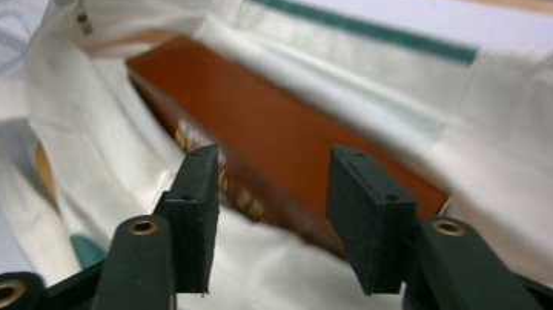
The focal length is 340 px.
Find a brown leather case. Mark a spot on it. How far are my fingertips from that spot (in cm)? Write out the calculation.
Where the fingertips would meet: at (271, 169), depth ≈ 11.2 cm
Brown leather case: at (215, 105), depth ≈ 17.5 cm
Ahead = object depth - fingertip depth = 17.5 - 11.2 = 6.3 cm
Right of the fingertips ≈ -2.4 cm
Down from the fingertips ≈ -3.0 cm
Straight-line distance = √(ahead² + right² + down²) = √(6.3² + (-2.4)² + (-3.0)²) = 7.4 cm
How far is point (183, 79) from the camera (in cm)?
19.2
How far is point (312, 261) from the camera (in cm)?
14.2
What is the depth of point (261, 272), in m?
0.15
